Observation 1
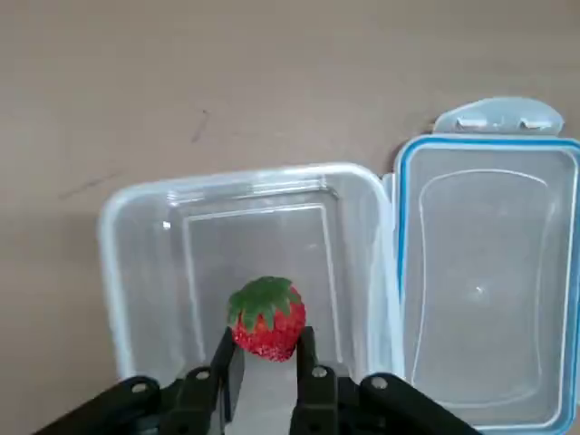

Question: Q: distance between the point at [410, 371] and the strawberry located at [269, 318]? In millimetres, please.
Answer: 144

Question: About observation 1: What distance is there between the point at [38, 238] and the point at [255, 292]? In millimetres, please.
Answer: 155

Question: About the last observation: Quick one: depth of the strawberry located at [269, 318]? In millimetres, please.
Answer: 134

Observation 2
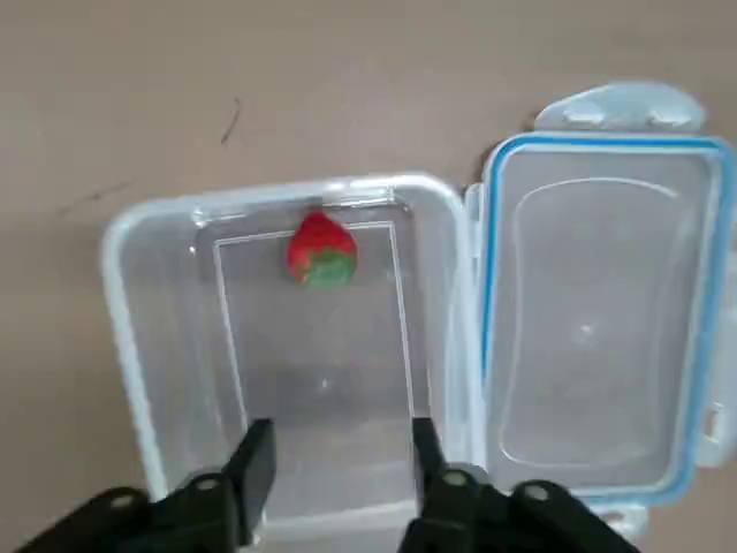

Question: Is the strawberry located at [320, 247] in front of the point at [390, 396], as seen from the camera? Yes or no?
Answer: Yes.

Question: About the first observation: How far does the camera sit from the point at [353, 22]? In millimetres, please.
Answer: 211

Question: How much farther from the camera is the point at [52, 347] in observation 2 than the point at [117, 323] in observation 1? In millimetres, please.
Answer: 69

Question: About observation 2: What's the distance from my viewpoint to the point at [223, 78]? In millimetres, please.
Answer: 204

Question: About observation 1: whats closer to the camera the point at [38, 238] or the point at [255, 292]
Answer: point at [255, 292]

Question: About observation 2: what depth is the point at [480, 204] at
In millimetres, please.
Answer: 214

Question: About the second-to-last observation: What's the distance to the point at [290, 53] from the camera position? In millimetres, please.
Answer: 211

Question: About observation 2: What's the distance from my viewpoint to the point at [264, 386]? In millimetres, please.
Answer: 232

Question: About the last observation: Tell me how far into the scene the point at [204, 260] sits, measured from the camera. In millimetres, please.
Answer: 218

